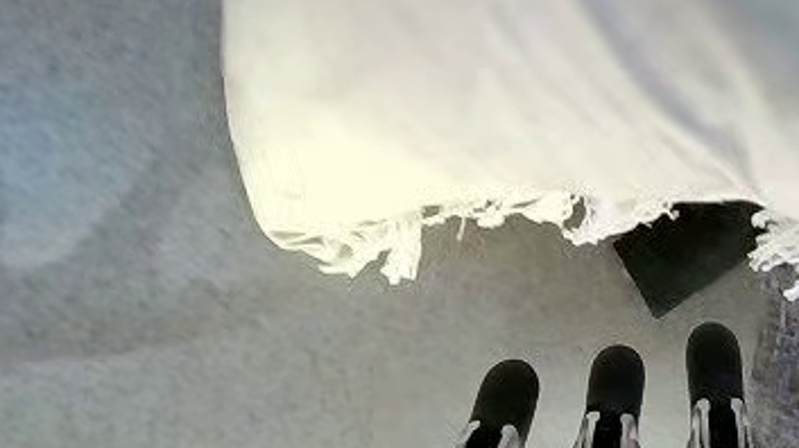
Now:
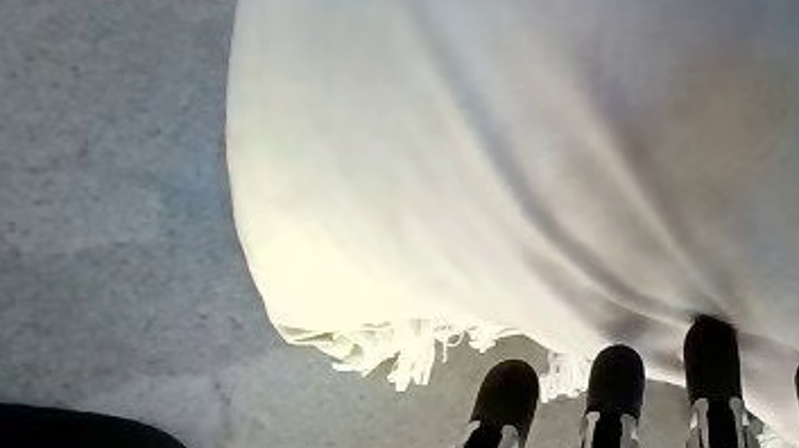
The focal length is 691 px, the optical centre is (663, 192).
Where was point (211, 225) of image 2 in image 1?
[189, 139]
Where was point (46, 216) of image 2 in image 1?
[23, 134]
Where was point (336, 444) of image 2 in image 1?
[331, 339]
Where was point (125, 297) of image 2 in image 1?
[114, 212]
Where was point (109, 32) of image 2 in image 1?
out of view
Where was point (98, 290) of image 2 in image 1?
[86, 206]
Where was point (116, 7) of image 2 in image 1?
out of view
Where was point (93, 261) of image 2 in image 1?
[78, 177]
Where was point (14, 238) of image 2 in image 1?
out of view
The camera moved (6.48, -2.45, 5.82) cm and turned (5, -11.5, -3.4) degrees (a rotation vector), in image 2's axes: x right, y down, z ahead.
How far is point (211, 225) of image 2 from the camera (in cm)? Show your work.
Match in image 1: (189, 139)
Lens distortion: small
Without the rotation = (189, 139) rotated by (-5, 11.5, 3.4) degrees = (374, 181)
Disparity in x = 374 − 211 = 163 px
Pixels from centre = 374 − 663 = -289 px
Depth = (focal length × move right − pixels from centre × move ahead) ÷ disparity = (691 × 6.48 − (-289) × 5.82) ÷ 163 = (4477.68 − (-1681.98)) ÷ 163 = 6159.66 ÷ 163 = 37.8 cm
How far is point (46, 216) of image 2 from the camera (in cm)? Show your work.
Match in image 1: (23, 134)
Lens distortion: small
Without the rotation = (23, 134) rotated by (-5, 11.5, 3.4) degrees = (247, 170)
Disparity in x = 247 − 46 = 201 px
Pixels from centre = 247 − 663 = -416 px
Depth = (focal length × move right − pixels from centre × move ahead) ÷ disparity = (691 × 6.48 − (-416) × 5.82) ÷ 201 = (4477.68 − (-2421.12)) ÷ 201 = 6898.8 ÷ 201 = 34.3 cm
